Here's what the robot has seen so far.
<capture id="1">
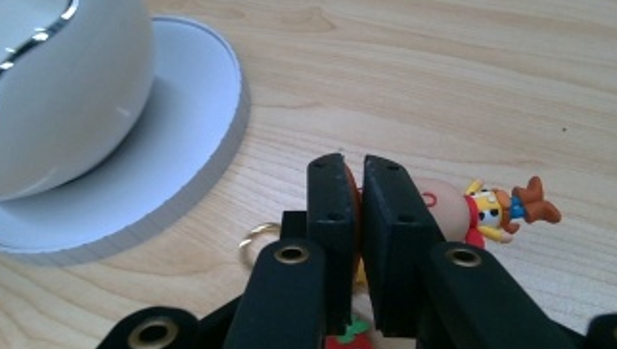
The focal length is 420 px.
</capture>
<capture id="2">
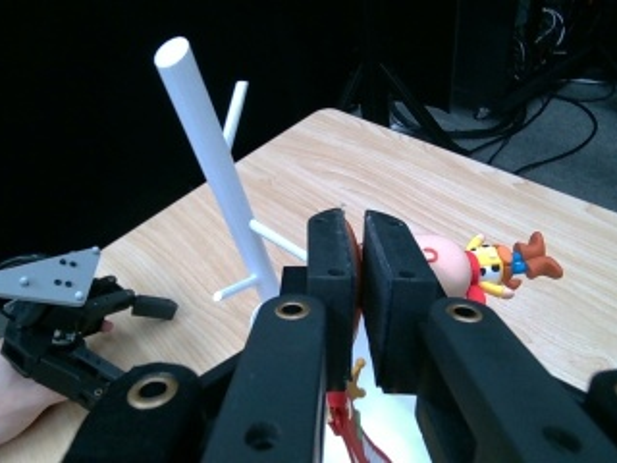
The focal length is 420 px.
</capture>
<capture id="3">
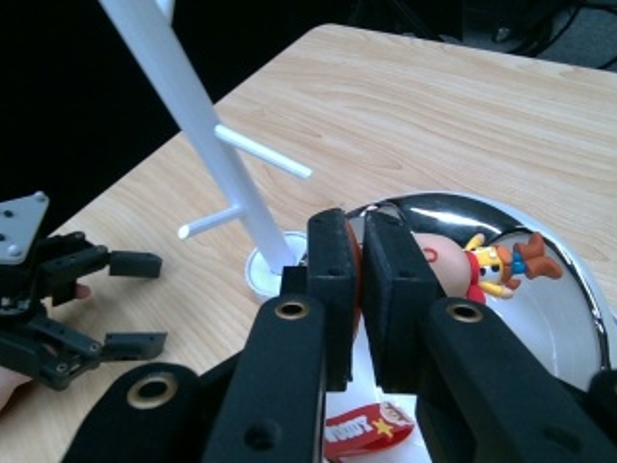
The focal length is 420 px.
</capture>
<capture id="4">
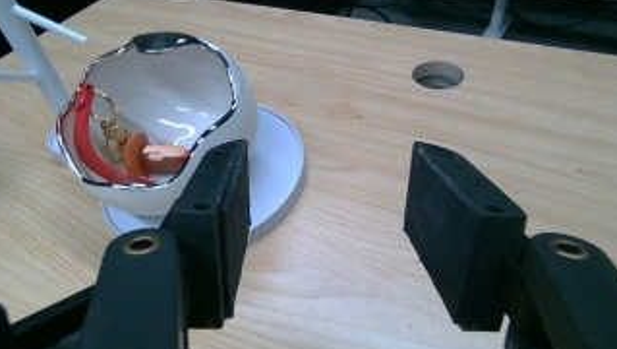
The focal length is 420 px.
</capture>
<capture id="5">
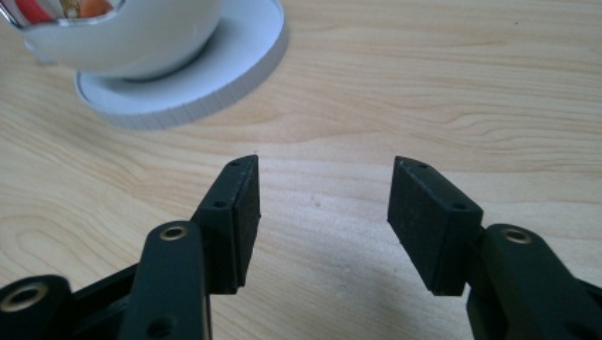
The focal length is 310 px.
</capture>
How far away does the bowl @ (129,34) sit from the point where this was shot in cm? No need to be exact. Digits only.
16

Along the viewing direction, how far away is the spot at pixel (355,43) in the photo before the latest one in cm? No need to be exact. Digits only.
47

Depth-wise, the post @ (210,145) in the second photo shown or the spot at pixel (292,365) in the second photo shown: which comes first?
spot at pixel (292,365) in the second photo shown

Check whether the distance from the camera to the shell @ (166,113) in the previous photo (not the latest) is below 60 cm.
yes

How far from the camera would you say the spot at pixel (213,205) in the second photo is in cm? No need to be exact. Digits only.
54

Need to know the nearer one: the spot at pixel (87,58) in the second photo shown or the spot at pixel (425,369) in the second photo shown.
spot at pixel (425,369) in the second photo shown

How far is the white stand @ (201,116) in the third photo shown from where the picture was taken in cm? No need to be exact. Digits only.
20

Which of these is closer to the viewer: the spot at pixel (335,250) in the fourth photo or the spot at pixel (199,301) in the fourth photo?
spot at pixel (199,301) in the fourth photo

